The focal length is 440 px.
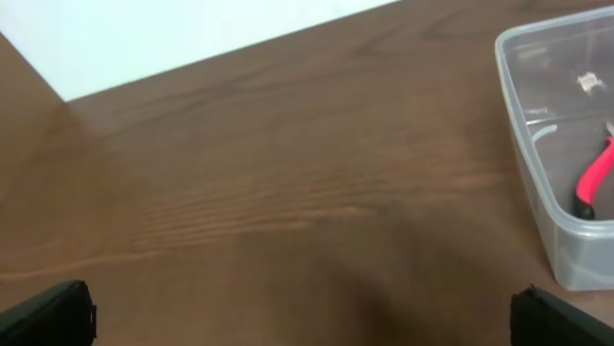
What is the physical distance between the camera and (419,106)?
44.8 centimetres

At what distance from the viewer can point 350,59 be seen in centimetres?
54.1

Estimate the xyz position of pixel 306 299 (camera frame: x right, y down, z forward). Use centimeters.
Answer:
(-0.1, 10.1, 35.2)

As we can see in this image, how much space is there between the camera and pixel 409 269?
34.0cm

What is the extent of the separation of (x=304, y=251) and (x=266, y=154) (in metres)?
0.138

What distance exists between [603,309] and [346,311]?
0.560 ft

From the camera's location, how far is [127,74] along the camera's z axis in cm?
68.4

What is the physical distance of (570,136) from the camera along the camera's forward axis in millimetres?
364

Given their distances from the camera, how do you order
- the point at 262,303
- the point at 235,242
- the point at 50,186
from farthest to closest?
the point at 50,186
the point at 235,242
the point at 262,303

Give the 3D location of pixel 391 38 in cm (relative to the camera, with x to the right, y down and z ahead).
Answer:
(10.7, -17.1, 54.2)

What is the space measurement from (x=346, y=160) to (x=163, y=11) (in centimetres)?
36.8

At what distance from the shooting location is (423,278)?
1.090 feet

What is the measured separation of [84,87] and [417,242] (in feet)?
1.985

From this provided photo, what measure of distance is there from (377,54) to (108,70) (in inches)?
16.83

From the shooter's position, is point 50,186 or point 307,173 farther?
point 50,186

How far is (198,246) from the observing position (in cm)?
42.6

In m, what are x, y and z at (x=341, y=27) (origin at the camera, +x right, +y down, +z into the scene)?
(0.047, -0.202, 0.594)

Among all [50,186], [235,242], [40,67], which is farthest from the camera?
[40,67]

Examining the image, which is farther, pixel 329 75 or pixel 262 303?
pixel 329 75

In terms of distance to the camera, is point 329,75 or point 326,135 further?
point 329,75

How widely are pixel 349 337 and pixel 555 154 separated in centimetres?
22.5

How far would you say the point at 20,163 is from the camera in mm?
624

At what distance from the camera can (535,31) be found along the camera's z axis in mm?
319
